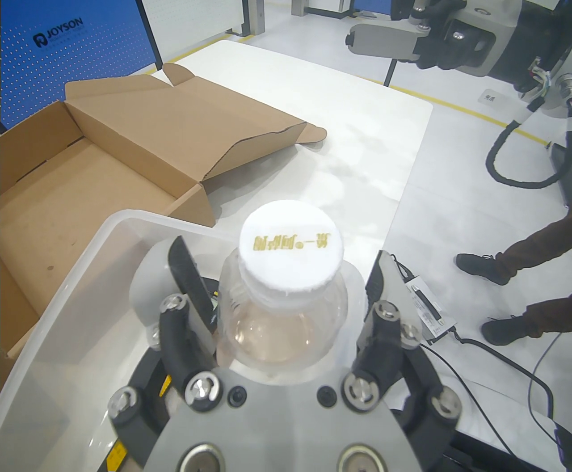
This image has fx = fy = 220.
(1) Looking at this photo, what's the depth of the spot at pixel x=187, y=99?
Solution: 39.2 cm
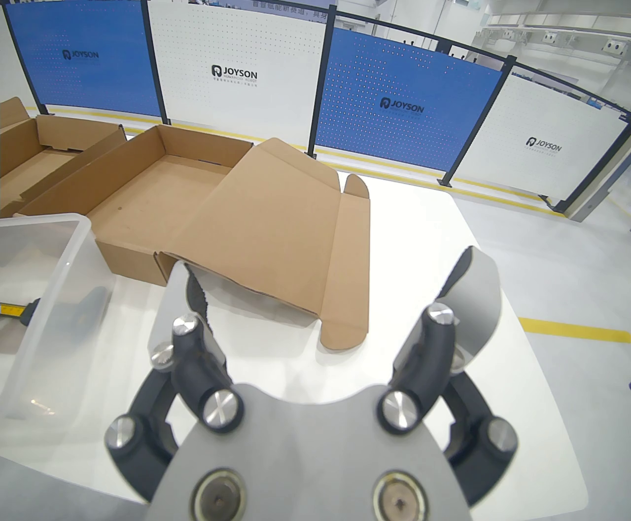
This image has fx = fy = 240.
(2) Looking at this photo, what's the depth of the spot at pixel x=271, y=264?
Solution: 31.8 cm
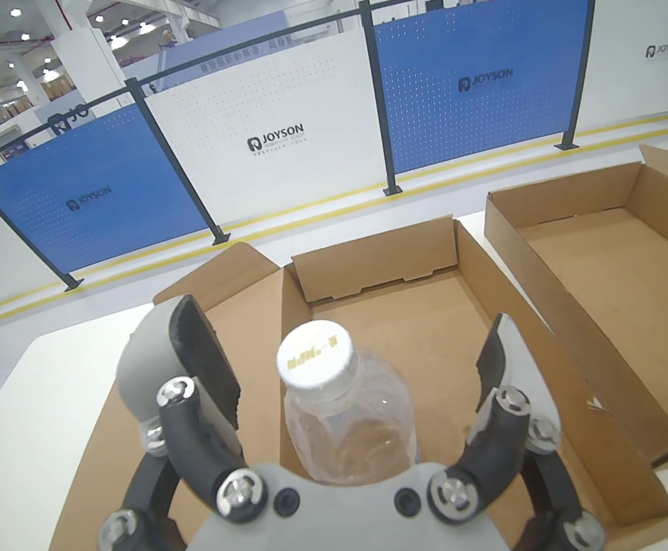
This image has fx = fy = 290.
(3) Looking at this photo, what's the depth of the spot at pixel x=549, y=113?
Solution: 210.8 cm
